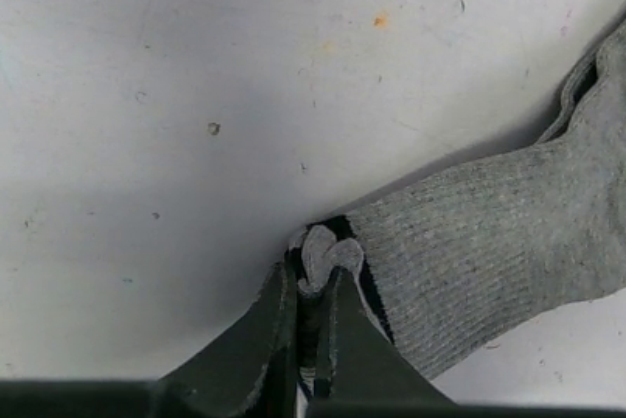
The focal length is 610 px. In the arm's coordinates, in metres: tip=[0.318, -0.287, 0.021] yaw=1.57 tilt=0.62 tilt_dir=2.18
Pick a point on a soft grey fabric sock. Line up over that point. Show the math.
Soft grey fabric sock: at (505, 238)
Spot straight below the gripper: (300, 258)
Error right in the picture ≈ 0.065 m
Error up in the picture ≈ -0.011 m, after correcting for the viewing angle (in raw pixels, the point is above the landing spot)
Picture right, in the arm's axes = (cos(yaw), sin(yaw)) = (cos(1.57), sin(1.57)) = (0.001, 1.000)
Picture up, in the arm's axes = (-sin(yaw), cos(yaw)) = (-1.000, 0.001)
Move = error right · picture right + error up · picture up = 0.065 · (0.001, 1.000) + (-0.011) · (-1.000, 0.001) = (0.011, 0.065) m
Goal = tip + move = (0.318, -0.287) + (0.011, 0.065) = (0.329, -0.222) m
Distance to move = √(0.011² + 0.065²) = 0.066 m
Lined up already (within 0.02 m)? 0.066 ≥ 0.02, so no
